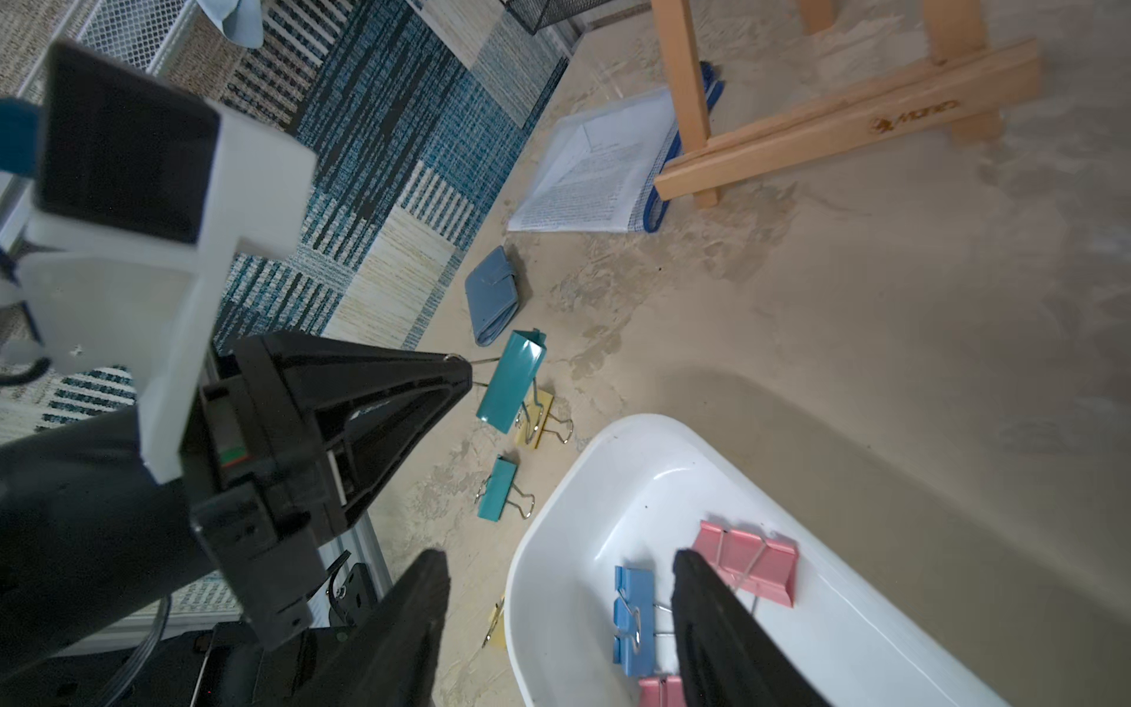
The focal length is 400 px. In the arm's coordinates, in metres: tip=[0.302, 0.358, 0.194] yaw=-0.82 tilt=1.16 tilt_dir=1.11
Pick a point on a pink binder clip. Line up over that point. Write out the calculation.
Pink binder clip: at (756, 563)
Going straight down, the gripper lands at: (765, 600)
Offset right in the picture ≈ 0.002 m
Offset up in the picture ≈ 0.016 m
Picture right, in the arm's axes = (cos(yaw), sin(yaw)) = (cos(-0.82), sin(-0.82)) = (0.682, -0.731)
Picture up, in the arm's axes = (-sin(yaw), cos(yaw)) = (0.731, 0.682)
Move = offset right * picture right + offset up * picture up = 0.002 * (0.682, -0.731) + 0.016 * (0.731, 0.682) = (0.013, 0.009) m
Goal = tip + move = (0.302, 0.358) + (0.013, 0.009) = (0.315, 0.367) m
Length of the move = sqrt(0.013^2 + 0.009^2) = 0.016 m
Lined up before moving (within 0.02 m)? 0.016 < 0.02, so yes
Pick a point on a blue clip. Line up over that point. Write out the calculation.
Blue clip: at (634, 614)
Going straight down, the gripper lands at: (765, 600)
Offset right in the picture ≈ -0.076 m
Offset up in the picture ≈ -0.005 m
Picture right, in the arm's axes = (cos(yaw), sin(yaw)) = (cos(-0.82), sin(-0.82)) = (0.682, -0.731)
Picture up, in the arm's axes = (-sin(yaw), cos(yaw)) = (0.731, 0.682)
Move = offset right * picture right + offset up * picture up = -0.076 * (0.682, -0.731) + (-0.005) * (0.731, 0.682) = (-0.055, 0.052) m
Goal = tip + move = (0.302, 0.358) + (-0.055, 0.052) = (0.247, 0.410) m
Length of the move = sqrt((-0.055)^2 + 0.052^2) = 0.076 m
Lined up before moving (within 0.02 m)? 0.076 >= 0.02, so no
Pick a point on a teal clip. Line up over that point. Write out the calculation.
Teal clip: at (496, 487)
Going straight down, the gripper lands at: (765, 600)
Offset right in the picture ≈ -0.208 m
Offset up in the picture ≈ 0.088 m
Picture right, in the arm's axes = (cos(yaw), sin(yaw)) = (cos(-0.82), sin(-0.82)) = (0.682, -0.731)
Picture up, in the arm's axes = (-sin(yaw), cos(yaw)) = (0.731, 0.682)
Move = offset right * picture right + offset up * picture up = -0.208 * (0.682, -0.731) + 0.088 * (0.731, 0.682) = (-0.078, 0.212) m
Goal = tip + move = (0.302, 0.358) + (-0.078, 0.212) = (0.224, 0.570) m
Length of the move = sqrt((-0.078)^2 + 0.212^2) = 0.226 m
Lined up before moving (within 0.02 m)? 0.226 >= 0.02, so no
